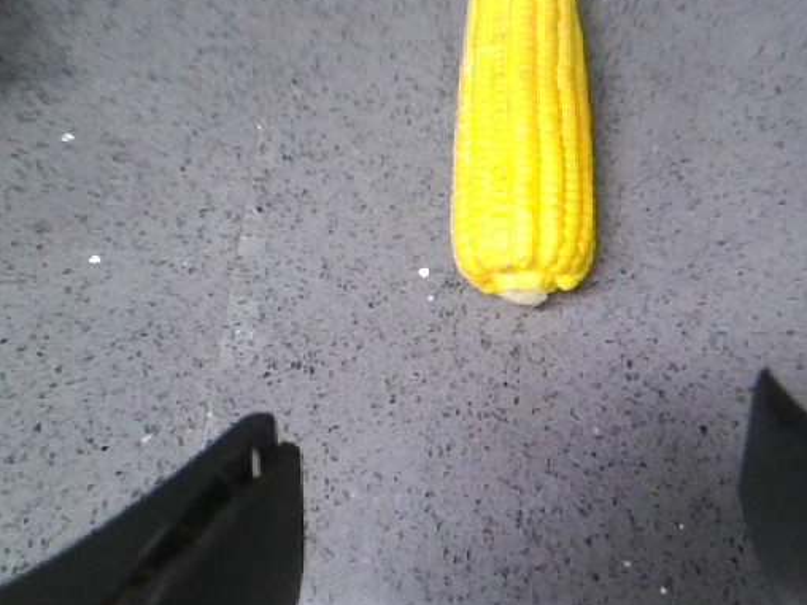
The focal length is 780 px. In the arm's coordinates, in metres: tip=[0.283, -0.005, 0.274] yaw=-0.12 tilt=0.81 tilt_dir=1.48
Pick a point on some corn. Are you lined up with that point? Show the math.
Corn: at (523, 208)
Going straight down, the gripper lands at: (536, 554)
Offset right in the picture ≈ -0.001 m
Offset up in the picture ≈ 0.103 m
Picture right, in the arm's axes = (cos(yaw), sin(yaw)) = (cos(-0.12), sin(-0.12)) = (0.993, -0.120)
Picture up, in the arm's axes = (-sin(yaw), cos(yaw)) = (0.120, 0.993)
Move = offset right × picture right + offset up × picture up = -0.001 × (0.993, -0.120) + 0.103 × (0.120, 0.993) = (0.011, 0.102) m
New position = tip + move = (0.283, -0.005) + (0.011, 0.102) = (0.294, 0.097) m
Distance to move = √(0.011² + 0.102²) = 0.103 m
Lined up (within 0.02 m)? 0.103 ≥ 0.02, so no
